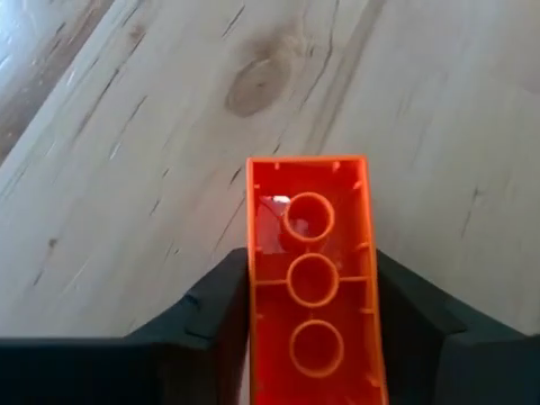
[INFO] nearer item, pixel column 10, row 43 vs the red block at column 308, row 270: the red block at column 308, row 270
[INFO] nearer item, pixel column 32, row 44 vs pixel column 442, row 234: pixel column 442, row 234
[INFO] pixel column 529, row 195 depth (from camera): 11 cm
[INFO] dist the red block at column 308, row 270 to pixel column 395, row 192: 4 cm
